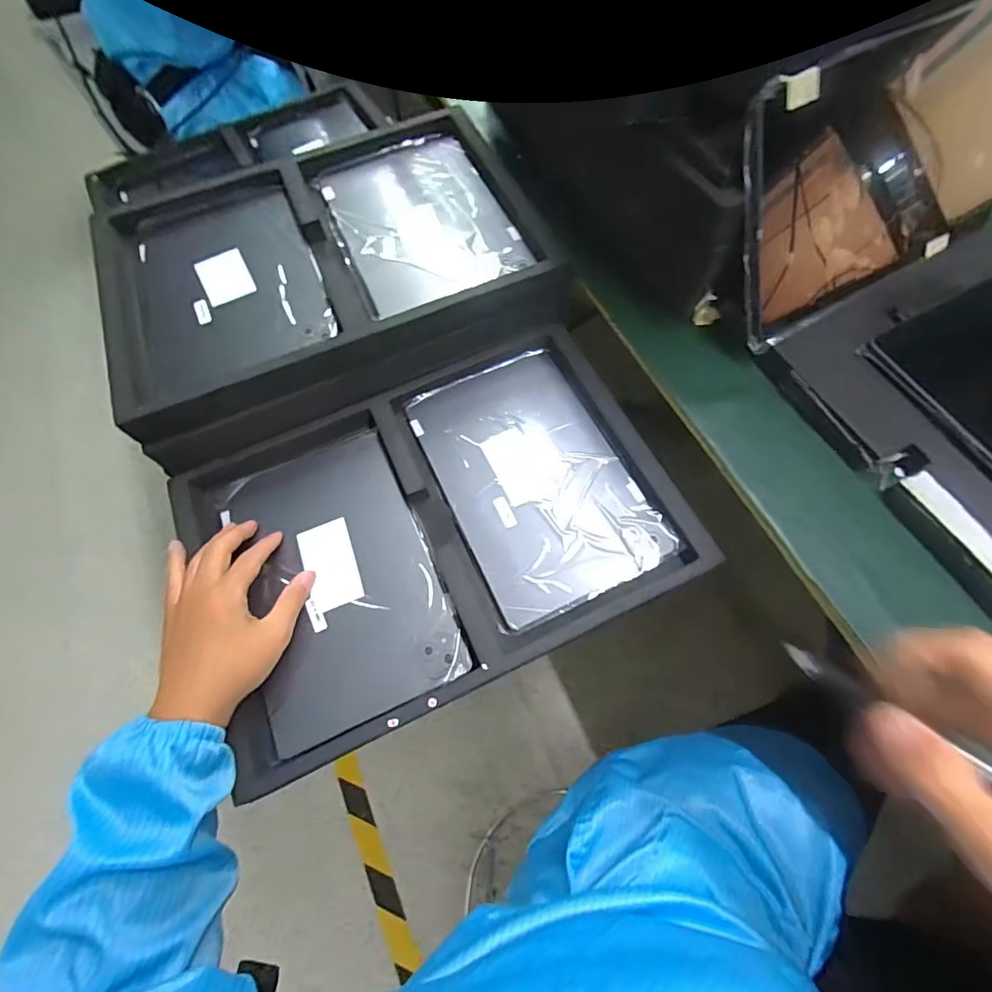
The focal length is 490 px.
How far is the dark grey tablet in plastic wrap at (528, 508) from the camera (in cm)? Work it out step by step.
Edge pixels: (490, 366), (600, 596)
Actual span ≈ 25.0 cm
Span in the image = √((600 - 490)² + (596 - 366)²) = 255 px
Depth = focal length · actual span / span in the image = 490 · 25.0 / 255 = 48.0 cm
